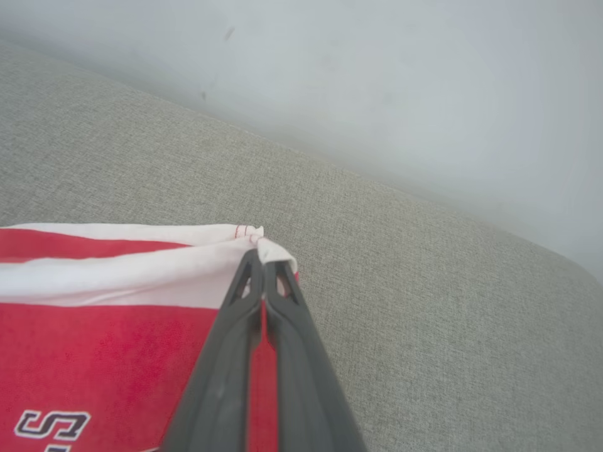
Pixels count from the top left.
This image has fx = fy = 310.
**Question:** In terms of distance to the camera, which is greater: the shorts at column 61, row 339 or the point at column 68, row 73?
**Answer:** The point at column 68, row 73.

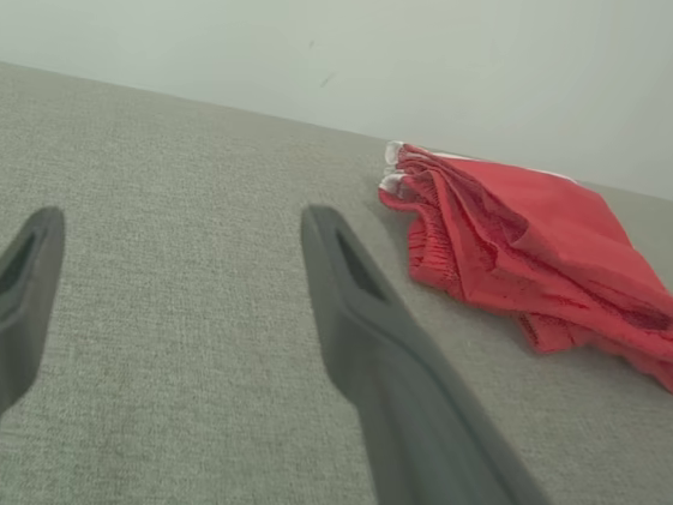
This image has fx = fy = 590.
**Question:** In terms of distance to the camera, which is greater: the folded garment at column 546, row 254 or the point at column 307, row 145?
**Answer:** The point at column 307, row 145.

